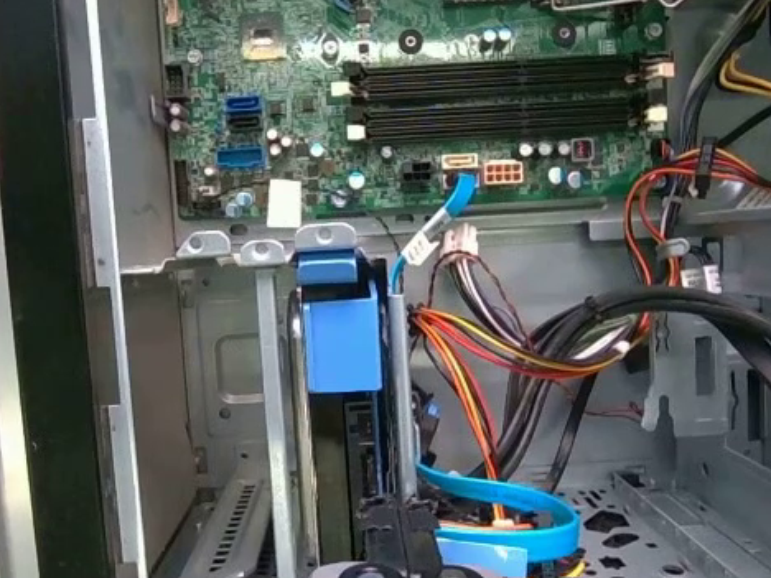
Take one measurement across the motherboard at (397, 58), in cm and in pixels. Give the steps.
Real size ≈ 24.3 cm
Edges: (165, 58), (664, 58)
Apparent size = 664 - 165 = 499 px
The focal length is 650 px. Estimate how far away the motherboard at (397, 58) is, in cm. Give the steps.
Depth = focal length × real size / apparent size = 650 × 24.3 / 499 = 31.7 cm
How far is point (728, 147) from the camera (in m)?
0.34
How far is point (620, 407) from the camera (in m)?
0.35
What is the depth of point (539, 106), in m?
0.32
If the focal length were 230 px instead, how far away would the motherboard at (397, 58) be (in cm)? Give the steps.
Depth = focal length × real size / apparent size = 230 × 24.3 / 499 = 11.2 cm
